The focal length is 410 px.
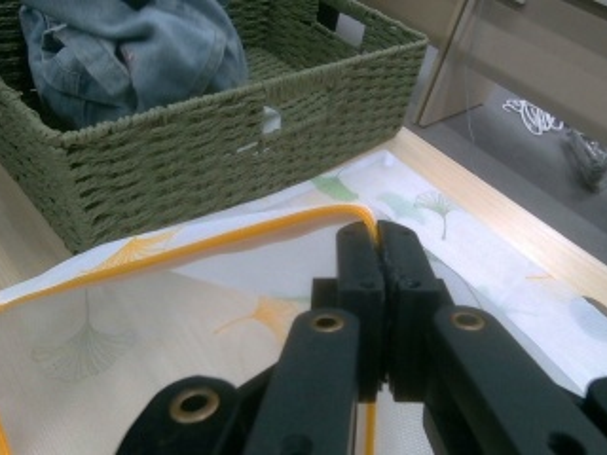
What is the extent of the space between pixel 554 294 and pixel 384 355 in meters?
0.355

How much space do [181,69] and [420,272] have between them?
0.924 feet

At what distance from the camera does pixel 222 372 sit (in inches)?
10.70

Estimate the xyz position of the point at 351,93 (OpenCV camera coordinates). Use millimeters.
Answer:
(46, -126, 385)

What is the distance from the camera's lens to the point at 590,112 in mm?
1316

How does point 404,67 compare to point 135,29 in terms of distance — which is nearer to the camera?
point 135,29

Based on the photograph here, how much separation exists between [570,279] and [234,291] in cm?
31.9

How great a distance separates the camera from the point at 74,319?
28.1cm

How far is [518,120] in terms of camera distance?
2060mm

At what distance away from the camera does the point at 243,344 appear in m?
0.287

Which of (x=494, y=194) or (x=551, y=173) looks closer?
(x=494, y=194)

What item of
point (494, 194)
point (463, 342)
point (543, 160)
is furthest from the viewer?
point (543, 160)

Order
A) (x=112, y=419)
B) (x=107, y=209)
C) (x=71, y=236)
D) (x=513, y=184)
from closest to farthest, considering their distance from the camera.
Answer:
(x=112, y=419) < (x=107, y=209) < (x=71, y=236) < (x=513, y=184)

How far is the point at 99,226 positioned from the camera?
273 millimetres

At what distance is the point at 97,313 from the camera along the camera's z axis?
286mm

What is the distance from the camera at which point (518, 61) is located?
1413mm

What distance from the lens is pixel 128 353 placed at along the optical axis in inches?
10.68

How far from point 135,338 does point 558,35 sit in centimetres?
155.2

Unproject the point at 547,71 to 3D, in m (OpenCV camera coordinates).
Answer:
(0.846, -0.543, 1.360)

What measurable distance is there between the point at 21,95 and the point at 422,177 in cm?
41.6

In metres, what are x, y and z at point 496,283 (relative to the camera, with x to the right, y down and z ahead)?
(0.175, 0.051, 0.361)

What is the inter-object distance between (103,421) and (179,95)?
0.739ft
